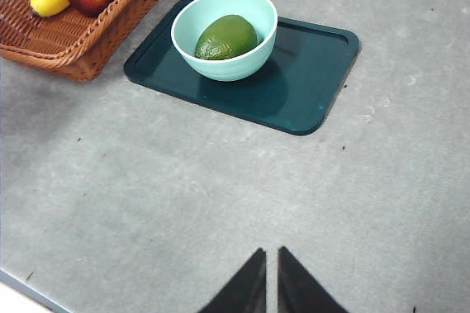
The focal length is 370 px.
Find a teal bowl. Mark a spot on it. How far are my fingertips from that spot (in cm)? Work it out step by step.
Where the fingertips would meet: pixel (272, 260), depth ≈ 12.3 cm
Teal bowl: pixel (244, 2), depth ≈ 44.1 cm
Ahead = object depth - fingertip depth = 44.1 - 12.3 = 31.8 cm
Right of the fingertips ≈ -3.2 cm
Down from the fingertips ≈ -22.8 cm
Straight-line distance = sqrt(ahead^2 + right^2 + down^2) = sqrt(31.8^2 + (-3.2)^2 + (-22.8)^2) = 39.3 cm
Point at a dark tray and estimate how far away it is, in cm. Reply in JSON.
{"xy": [288, 97], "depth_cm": 42.7}
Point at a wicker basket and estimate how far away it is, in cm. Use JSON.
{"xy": [27, 43], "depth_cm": 52.3}
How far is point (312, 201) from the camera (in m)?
0.360
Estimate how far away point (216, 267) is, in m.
0.338
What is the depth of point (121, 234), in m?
0.365
